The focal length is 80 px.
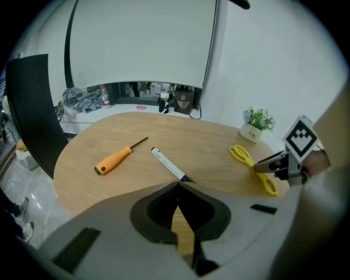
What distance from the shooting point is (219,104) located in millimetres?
519

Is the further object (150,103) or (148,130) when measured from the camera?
(150,103)

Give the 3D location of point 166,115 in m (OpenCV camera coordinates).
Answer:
(-0.052, -0.136, 0.441)

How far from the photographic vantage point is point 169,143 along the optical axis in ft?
0.84

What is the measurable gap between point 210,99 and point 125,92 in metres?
1.04

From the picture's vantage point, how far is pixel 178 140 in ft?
0.90

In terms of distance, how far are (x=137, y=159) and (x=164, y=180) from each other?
0.277 feet

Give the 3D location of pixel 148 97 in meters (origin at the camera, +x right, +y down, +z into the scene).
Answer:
(-0.321, -0.501, 0.879)

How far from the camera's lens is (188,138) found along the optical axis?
29.0 centimetres

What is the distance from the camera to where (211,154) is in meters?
0.24

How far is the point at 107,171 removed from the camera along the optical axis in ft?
0.46

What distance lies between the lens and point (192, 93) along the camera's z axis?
0.62 metres

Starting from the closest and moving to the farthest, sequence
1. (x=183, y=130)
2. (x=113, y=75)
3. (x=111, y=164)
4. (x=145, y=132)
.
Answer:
(x=111, y=164) < (x=145, y=132) < (x=183, y=130) < (x=113, y=75)

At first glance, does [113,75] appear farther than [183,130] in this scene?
Yes

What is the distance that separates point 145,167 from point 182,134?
0.606ft

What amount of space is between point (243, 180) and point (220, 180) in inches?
3.00

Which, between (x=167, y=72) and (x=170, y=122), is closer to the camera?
(x=170, y=122)

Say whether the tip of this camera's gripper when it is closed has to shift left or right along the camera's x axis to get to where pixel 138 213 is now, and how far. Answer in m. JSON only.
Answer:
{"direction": "left", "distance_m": 0.032}

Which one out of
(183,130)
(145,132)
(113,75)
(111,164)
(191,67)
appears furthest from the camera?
(113,75)

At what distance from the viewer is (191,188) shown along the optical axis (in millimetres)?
84

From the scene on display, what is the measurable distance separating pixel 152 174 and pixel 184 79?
26.08 inches

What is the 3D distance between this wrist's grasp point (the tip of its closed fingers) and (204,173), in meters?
0.10

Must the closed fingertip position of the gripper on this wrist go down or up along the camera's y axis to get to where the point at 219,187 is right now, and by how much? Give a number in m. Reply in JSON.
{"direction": "down", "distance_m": 0.051}

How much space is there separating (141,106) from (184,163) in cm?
71.6

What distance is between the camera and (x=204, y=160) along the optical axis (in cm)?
21.6

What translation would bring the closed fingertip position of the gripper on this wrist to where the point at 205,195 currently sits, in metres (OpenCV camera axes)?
(0.018, -0.004, -0.046)

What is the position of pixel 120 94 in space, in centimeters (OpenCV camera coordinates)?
(-65.7, -55.9, 80.8)
